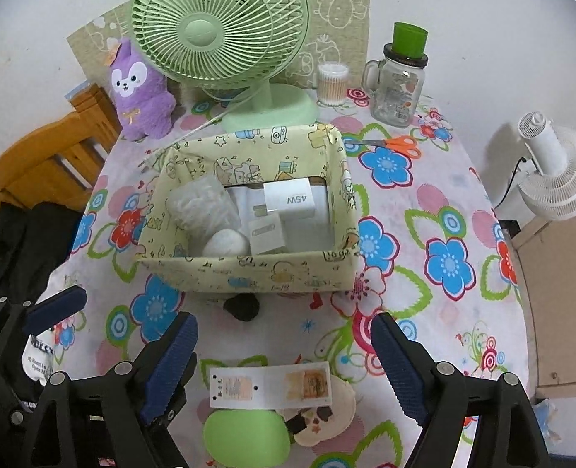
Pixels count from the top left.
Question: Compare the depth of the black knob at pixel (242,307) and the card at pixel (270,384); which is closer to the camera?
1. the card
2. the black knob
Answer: 1. the card

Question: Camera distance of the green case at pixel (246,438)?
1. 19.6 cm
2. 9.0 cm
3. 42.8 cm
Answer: 1. 19.6 cm

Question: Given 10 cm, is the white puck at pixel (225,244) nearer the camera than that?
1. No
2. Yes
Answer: 1. No

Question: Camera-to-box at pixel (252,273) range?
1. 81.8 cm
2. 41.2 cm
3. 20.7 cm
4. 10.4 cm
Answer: 3. 20.7 cm

